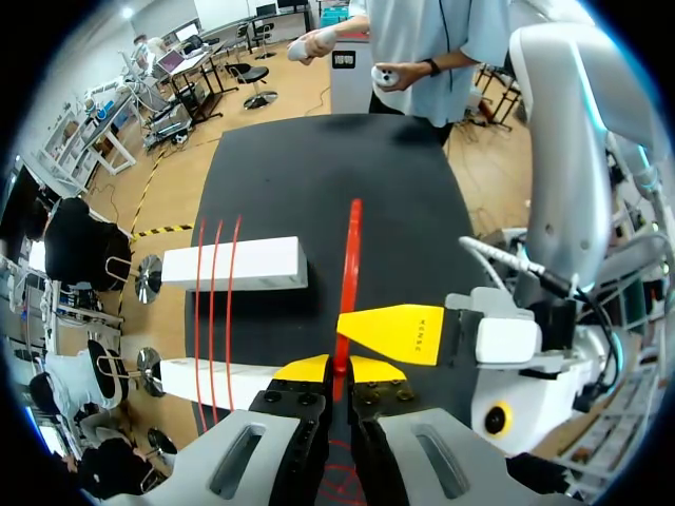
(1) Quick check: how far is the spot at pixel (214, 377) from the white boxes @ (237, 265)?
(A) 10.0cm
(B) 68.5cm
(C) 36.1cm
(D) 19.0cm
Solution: (D) 19.0cm
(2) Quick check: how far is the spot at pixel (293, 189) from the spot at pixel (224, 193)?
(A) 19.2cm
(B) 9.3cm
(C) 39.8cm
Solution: (A) 19.2cm
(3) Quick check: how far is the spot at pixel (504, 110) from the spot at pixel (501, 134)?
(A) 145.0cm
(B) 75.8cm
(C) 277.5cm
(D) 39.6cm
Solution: (B) 75.8cm
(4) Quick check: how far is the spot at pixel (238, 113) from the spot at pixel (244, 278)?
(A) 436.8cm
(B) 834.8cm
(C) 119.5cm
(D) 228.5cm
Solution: (D) 228.5cm
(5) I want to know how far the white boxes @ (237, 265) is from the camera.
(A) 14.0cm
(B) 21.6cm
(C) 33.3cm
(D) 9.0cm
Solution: (C) 33.3cm
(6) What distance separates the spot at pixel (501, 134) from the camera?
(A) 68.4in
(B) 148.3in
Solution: (A) 68.4in
